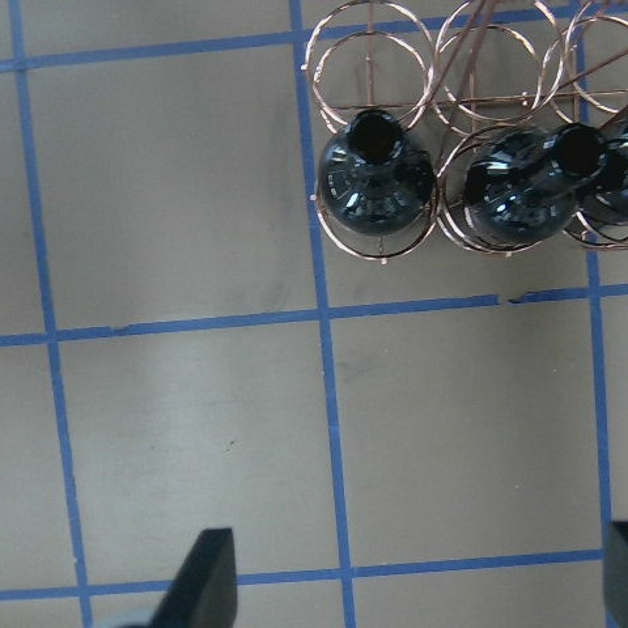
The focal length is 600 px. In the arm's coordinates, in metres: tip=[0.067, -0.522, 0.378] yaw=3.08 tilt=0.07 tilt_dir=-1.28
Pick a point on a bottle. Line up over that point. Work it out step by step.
Bottle: pixel (374, 170)
Going straight down, the gripper lands at: (397, 370)
Error right in the image ≈ -0.013 m
Error up in the image ≈ 0.121 m
Image right, in the arm's axes = (cos(yaw), sin(yaw)) = (cos(3.08), sin(3.08)) = (-0.998, 0.062)
Image up, in the arm's axes = (-sin(yaw), cos(yaw)) = (-0.062, -0.998)
Move = error right · image right + error up · image up = -0.013 · (-0.998, 0.062) + 0.121 · (-0.062, -0.998) = (0.005, -0.122) m
New position = tip + move = (0.067, -0.522) + (0.005, -0.122) = (0.072, -0.644) m
Length of the move = √(0.005² + (-0.122)²) = 0.122 m
Lined up to begin with (within 0.02 m)? 0.122 ≥ 0.02, so no
